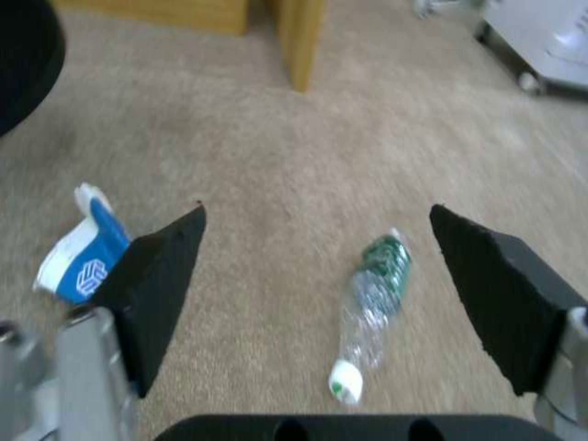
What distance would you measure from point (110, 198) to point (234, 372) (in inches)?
9.13

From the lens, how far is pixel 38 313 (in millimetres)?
278

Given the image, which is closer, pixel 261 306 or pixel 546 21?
pixel 261 306

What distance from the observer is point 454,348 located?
366 mm

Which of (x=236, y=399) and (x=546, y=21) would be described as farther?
(x=546, y=21)

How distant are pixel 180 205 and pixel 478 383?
1.321ft

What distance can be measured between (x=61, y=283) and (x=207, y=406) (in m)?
0.160

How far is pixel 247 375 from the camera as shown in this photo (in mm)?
295

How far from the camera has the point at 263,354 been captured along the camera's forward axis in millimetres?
310

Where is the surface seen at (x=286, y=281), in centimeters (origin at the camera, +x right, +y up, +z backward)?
(-1.0, -5.7, -36.2)

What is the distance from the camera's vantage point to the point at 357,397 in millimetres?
296

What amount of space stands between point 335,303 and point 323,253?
0.186ft

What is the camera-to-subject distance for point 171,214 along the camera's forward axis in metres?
0.375

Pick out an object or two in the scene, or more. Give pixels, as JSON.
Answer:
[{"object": "carton", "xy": [86, 256]}, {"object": "bottle", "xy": [373, 288]}]

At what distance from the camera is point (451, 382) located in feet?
1.117

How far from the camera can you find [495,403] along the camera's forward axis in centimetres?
33.9

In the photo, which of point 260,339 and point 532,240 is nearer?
point 260,339

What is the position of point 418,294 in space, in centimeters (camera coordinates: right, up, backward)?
(16.5, -7.7, -39.7)
